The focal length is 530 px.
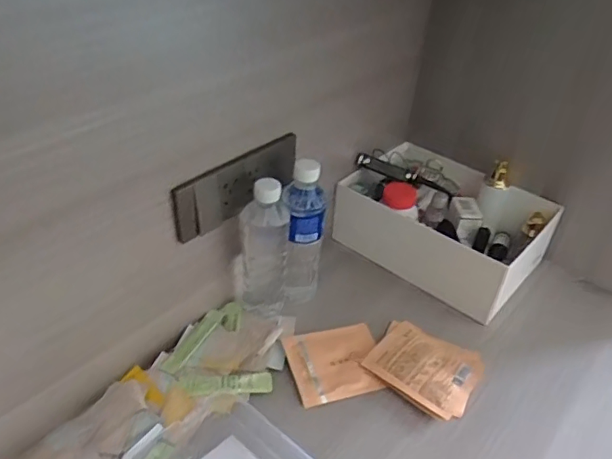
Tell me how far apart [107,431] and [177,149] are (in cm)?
32.2

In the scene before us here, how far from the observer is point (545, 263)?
857 mm

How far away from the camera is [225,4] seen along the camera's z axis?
20.69 inches

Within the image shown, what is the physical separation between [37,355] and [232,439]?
226 millimetres

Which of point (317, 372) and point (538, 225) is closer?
point (317, 372)

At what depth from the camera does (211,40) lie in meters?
0.54

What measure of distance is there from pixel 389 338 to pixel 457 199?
249 mm

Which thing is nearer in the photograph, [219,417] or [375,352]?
[219,417]

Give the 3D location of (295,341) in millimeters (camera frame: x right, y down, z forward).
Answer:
(-15, 151, 708)

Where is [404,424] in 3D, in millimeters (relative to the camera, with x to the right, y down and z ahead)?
(119, 237, 638)

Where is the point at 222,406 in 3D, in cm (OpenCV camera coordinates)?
(-9.9, 21.1, 62.3)

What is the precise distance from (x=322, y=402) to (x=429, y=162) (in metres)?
0.45

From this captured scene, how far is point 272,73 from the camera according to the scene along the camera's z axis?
2.206 feet

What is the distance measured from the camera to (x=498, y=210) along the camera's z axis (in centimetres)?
86.1

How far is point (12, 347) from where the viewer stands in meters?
0.52

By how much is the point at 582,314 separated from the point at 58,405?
717 millimetres

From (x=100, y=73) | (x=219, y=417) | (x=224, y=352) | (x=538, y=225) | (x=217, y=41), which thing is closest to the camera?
(x=100, y=73)

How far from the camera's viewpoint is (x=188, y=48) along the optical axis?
514 millimetres

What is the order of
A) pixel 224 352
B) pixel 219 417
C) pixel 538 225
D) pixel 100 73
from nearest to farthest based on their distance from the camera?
1. pixel 100 73
2. pixel 219 417
3. pixel 224 352
4. pixel 538 225

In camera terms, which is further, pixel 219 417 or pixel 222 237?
pixel 222 237

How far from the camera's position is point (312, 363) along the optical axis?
685 mm

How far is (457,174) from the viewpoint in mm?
891

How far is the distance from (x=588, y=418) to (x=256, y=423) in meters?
0.42
